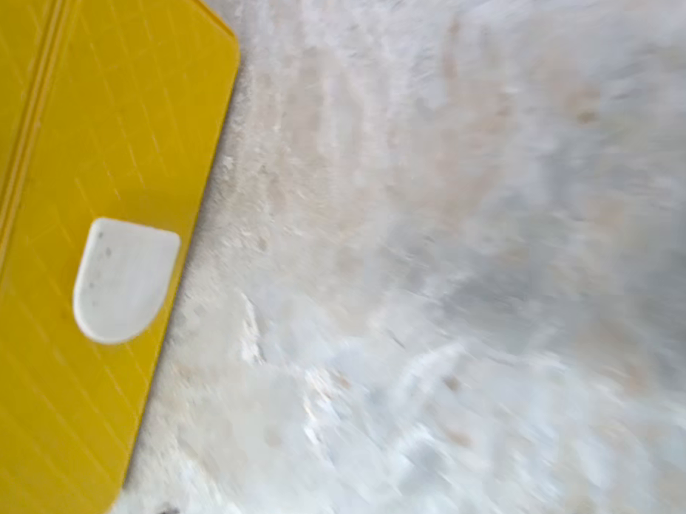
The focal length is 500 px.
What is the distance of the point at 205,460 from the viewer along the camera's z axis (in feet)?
0.668

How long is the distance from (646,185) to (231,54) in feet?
0.511

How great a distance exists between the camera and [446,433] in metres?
0.167

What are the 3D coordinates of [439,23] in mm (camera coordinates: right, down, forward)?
(36, -79, 180)

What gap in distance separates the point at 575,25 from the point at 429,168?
6.5 cm

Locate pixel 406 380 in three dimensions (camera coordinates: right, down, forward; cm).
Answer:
(2.3, 4.1, 17.4)

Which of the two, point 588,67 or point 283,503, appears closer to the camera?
point 588,67

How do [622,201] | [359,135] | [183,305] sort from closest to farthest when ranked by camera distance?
1. [622,201]
2. [359,135]
3. [183,305]

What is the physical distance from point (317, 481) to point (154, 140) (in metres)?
0.126

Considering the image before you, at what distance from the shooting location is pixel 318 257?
0.191m

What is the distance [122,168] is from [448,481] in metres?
0.143

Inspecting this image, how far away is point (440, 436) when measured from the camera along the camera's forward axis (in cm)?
16.8

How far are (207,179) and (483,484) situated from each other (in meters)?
0.153

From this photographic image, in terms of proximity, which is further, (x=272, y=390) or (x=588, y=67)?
(x=272, y=390)

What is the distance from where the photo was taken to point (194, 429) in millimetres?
206

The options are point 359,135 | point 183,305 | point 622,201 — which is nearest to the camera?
point 622,201

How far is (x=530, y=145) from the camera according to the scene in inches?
6.45

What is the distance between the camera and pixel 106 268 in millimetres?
165

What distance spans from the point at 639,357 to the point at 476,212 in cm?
6.7

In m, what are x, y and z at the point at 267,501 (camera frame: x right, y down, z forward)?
(-0.028, 0.087, 0.191)

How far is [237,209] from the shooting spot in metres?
0.206

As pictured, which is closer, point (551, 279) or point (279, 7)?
point (551, 279)

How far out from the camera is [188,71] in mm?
179
